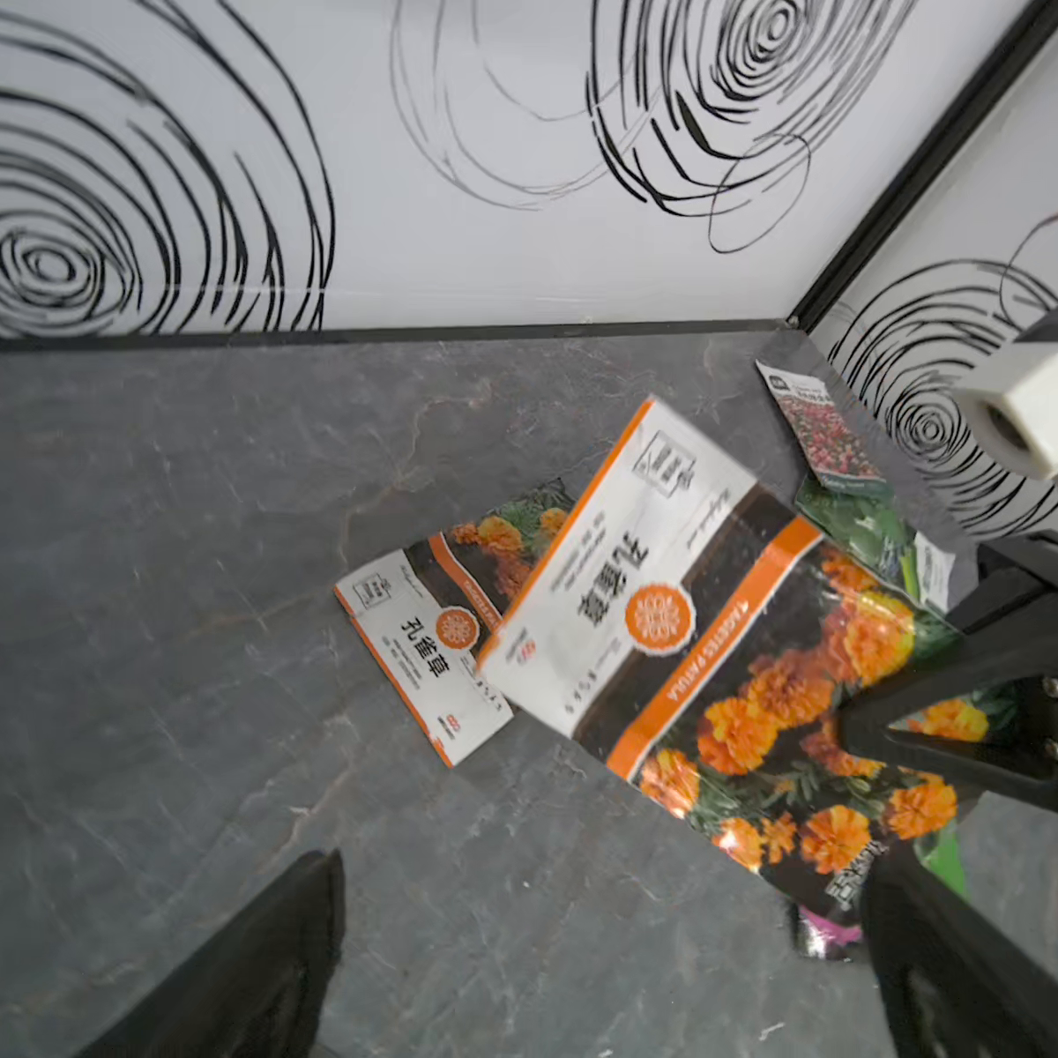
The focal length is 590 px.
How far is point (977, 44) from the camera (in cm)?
57.8
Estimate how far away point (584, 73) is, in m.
0.406
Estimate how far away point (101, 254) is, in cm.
33.6
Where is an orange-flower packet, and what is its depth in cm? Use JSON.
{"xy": [686, 641], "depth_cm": 20.4}
